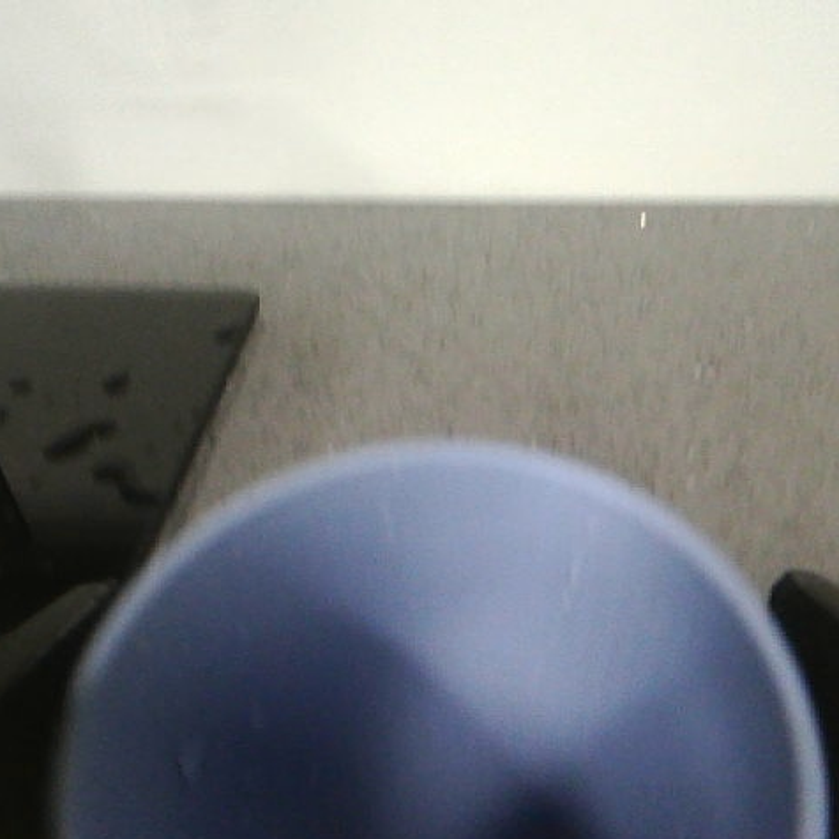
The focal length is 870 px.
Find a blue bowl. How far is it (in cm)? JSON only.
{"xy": [424, 643], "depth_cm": 13.3}
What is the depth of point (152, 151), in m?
0.440
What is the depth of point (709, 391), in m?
0.329
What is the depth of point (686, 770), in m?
0.111
